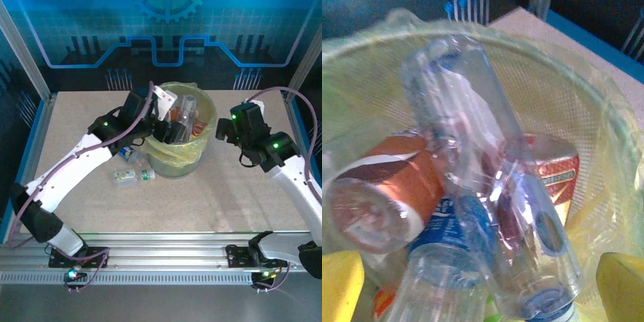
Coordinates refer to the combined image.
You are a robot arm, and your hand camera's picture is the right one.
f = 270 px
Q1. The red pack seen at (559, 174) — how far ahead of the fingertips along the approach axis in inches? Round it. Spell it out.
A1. four inches

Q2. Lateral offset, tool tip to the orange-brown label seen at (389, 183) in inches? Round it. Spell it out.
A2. left: two inches

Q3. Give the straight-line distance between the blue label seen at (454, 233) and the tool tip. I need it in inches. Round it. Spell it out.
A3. three inches

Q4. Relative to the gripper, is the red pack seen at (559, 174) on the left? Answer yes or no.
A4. no

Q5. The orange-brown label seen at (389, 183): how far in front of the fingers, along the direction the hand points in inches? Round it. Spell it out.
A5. two inches

